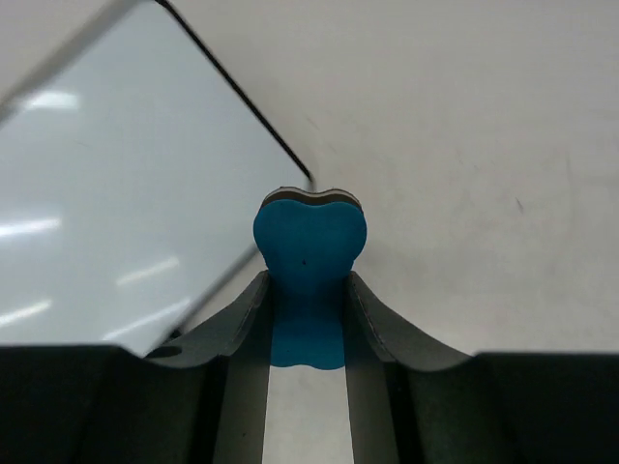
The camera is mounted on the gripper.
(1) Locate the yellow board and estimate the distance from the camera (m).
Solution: not in view
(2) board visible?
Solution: yes
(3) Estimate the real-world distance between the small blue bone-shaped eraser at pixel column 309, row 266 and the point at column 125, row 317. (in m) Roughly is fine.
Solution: 0.26 m
